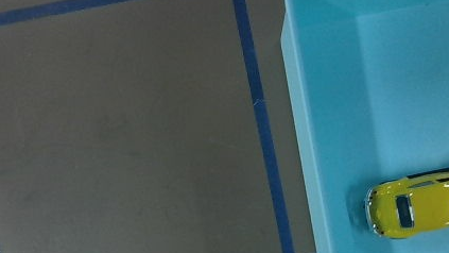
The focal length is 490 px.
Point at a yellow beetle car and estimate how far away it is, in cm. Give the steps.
Position in the image: (414, 204)
Edges: (429, 171), (441, 228)
Span in the image = √((441 - 429)² + (228 - 171)²) = 58 px
Actual span ≈ 4.5 cm
Distance = focal length · actual span / span in the image = 490 · 4.5 / 58 = 38.0 cm
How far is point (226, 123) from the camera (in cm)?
39.8
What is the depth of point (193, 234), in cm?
40.8
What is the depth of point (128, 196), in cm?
40.4
